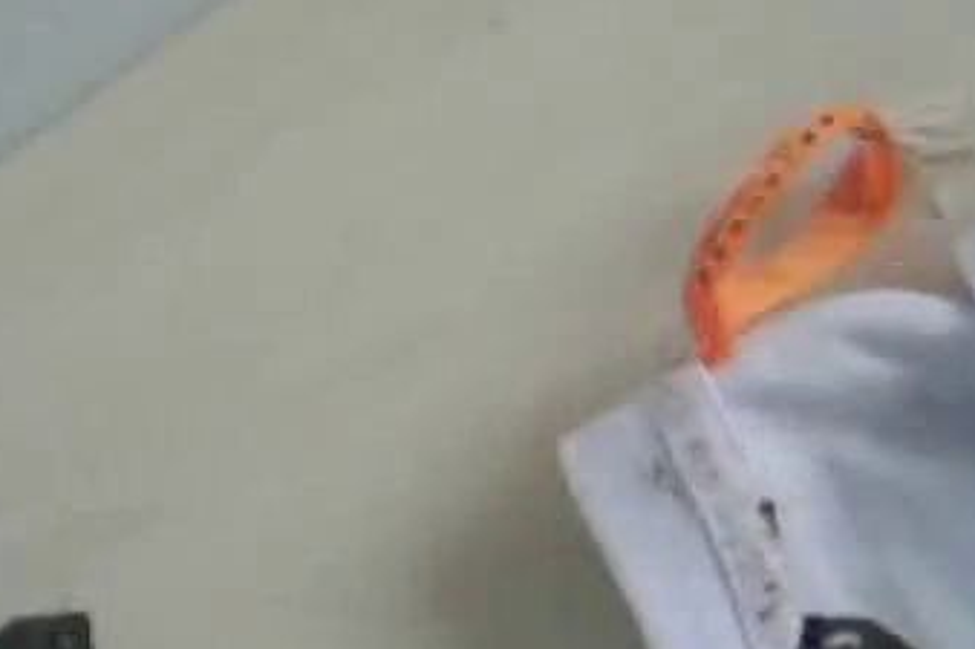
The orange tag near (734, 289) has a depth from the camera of 24 centimetres.
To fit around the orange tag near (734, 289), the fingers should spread 2 centimetres.
